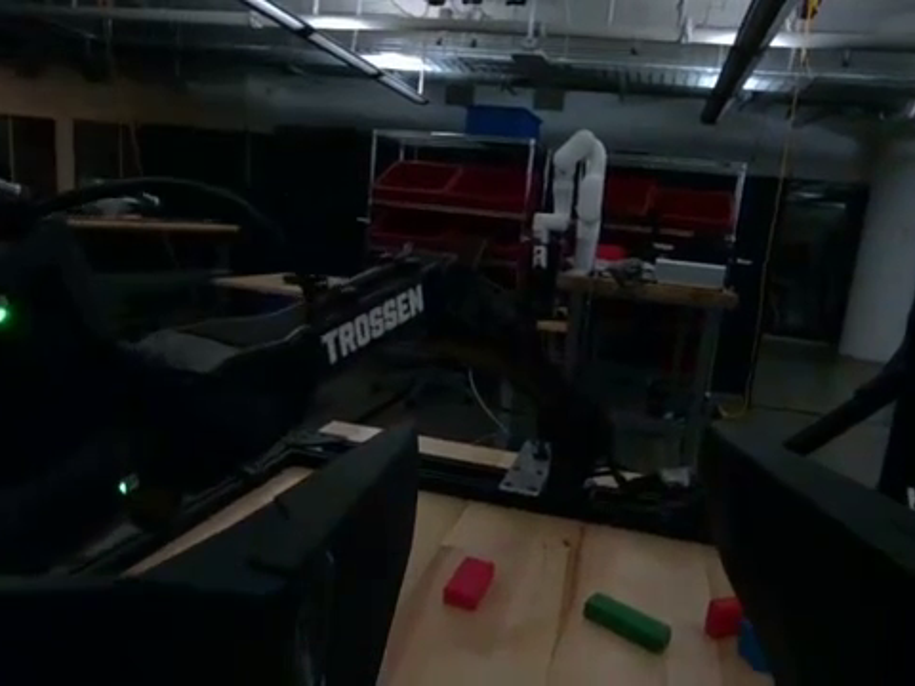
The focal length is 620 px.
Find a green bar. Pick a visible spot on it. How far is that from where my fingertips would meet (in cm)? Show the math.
Where the fingertips would meet: at (570, 456), depth ≈ 11.0 cm
Green bar: at (626, 624), depth ≈ 53.7 cm
Forward = object depth − fingertip depth = 53.7 − 11.0 = 42.7 cm
Right of the fingertips ≈ 8.9 cm
Down from the fingertips ≈ 22.2 cm
Distance = √(forward² + right² + down²) = √(42.7² + 8.9² + 22.2²) = 48.9 cm
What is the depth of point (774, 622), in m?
0.085
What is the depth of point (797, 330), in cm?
512.5
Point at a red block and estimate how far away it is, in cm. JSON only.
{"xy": [467, 584], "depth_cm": 56.8}
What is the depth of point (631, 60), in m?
4.421
